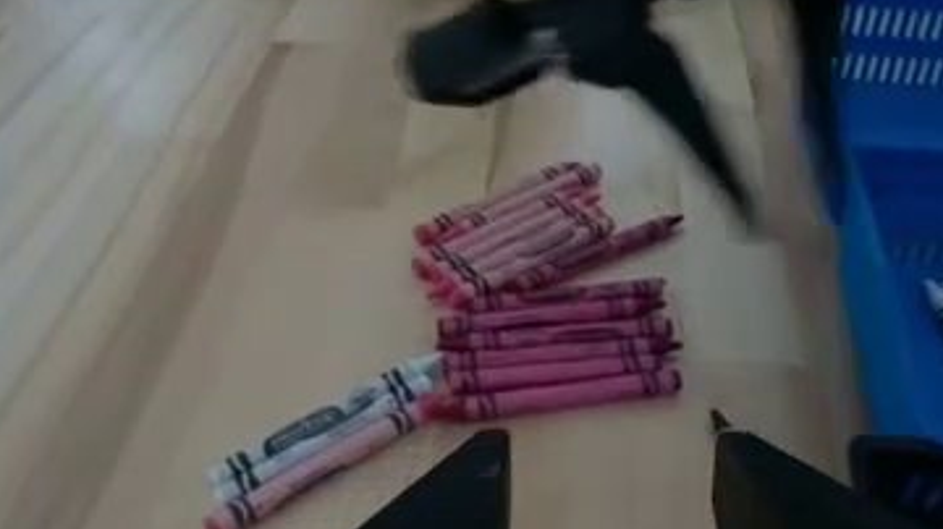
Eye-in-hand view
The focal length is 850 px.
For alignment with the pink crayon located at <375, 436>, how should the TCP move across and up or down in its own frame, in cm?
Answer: The alignment correction needed for the pink crayon located at <375, 436> in the gripper's frame is 6.9 cm left and 8.1 cm down.
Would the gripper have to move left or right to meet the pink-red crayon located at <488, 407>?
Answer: Left!
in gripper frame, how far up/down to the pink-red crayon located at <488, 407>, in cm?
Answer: The gripper should go 7.5 cm down.
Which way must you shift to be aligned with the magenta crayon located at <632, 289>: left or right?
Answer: Confirmed: right.
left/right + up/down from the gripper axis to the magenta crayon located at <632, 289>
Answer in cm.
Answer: It's 2.5 cm right and 4.8 cm down in the gripper's frame.
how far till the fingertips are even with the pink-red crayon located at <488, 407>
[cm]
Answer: Roughly 17.9 cm ahead of the tips.
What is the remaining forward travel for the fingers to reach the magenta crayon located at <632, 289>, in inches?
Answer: About 9.2 in, forward only.
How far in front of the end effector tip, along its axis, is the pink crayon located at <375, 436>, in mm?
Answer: The pink crayon located at <375, 436>: 169 mm.
